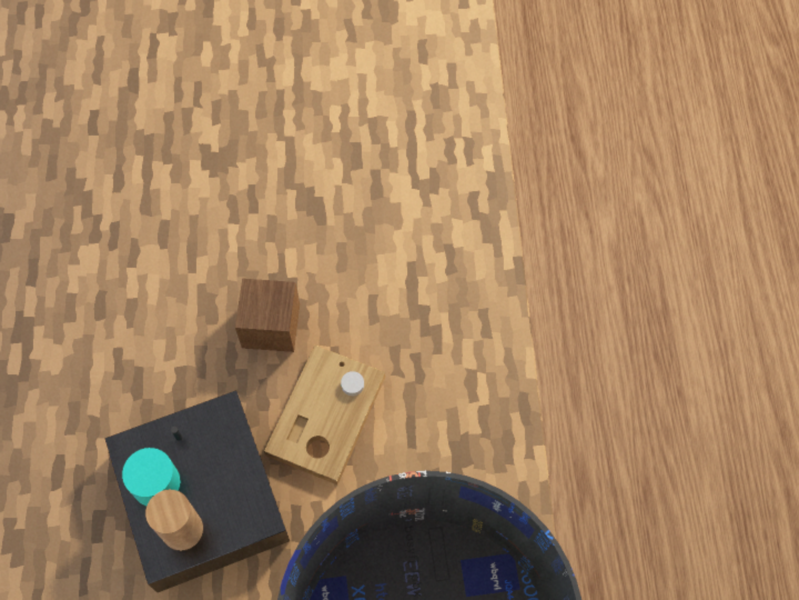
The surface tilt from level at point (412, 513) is 88 degrees.
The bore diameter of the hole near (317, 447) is 23 millimeters.
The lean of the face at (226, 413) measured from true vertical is 90 degrees.
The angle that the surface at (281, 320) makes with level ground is 0 degrees.
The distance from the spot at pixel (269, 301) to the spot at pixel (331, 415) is 128 millimeters.
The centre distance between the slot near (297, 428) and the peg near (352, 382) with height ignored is 70 millimeters.
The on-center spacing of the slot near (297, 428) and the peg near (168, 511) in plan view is 145 millimeters.
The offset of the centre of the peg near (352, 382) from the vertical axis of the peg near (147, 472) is 210 millimeters.
